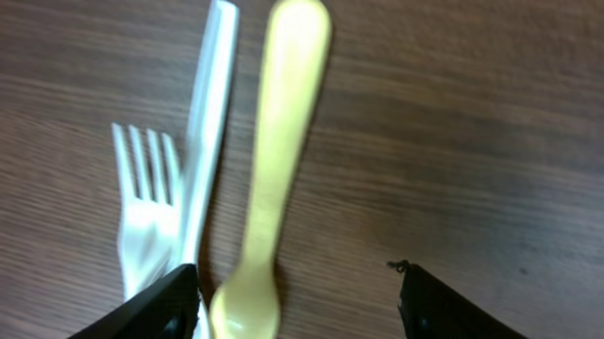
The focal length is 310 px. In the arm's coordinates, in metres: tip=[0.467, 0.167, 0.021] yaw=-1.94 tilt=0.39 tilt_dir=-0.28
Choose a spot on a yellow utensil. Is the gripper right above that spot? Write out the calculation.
Yellow utensil: at (243, 309)
Where the gripper would land: (303, 247)
Offset right in the picture ≈ -0.022 m
Offset up in the picture ≈ -0.023 m
Picture right, in the arm's axes = (cos(yaw), sin(yaw)) = (cos(-1.94), sin(-1.94)) = (-0.361, -0.933)
Picture up, in the arm's axes = (-sin(yaw), cos(yaw)) = (0.933, -0.361)
Move = offset right * picture right + offset up * picture up = -0.022 * (-0.361, -0.933) + (-0.023) * (0.933, -0.361) = (-0.014, 0.029) m
New position = tip + move = (0.467, 0.167) + (-0.014, 0.029) = (0.453, 0.196) m
Length of the move = sqrt((-0.014)^2 + 0.029^2) = 0.032 m
Lined up (within 0.02 m)? 0.032 >= 0.02, so no
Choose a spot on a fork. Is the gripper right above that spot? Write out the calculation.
Fork: at (147, 236)
Where the gripper would land: (303, 247)
Offset right in the picture ≈ -0.062 m
Offset up in the picture ≈ 0.005 m
Picture right, in the arm's axes = (cos(yaw), sin(yaw)) = (cos(-1.94), sin(-1.94)) = (-0.361, -0.933)
Picture up, in the arm's axes = (-sin(yaw), cos(yaw)) = (0.933, -0.361)
Move = offset right * picture right + offset up * picture up = -0.062 * (-0.361, -0.933) + 0.005 * (0.933, -0.361) = (0.027, 0.056) m
New position = tip + move = (0.467, 0.167) + (0.027, 0.056) = (0.494, 0.223) m
Length of the move = sqrt(0.027^2 + 0.056^2) = 0.062 m
Lined up (within 0.02 m)? 0.062 >= 0.02, so no
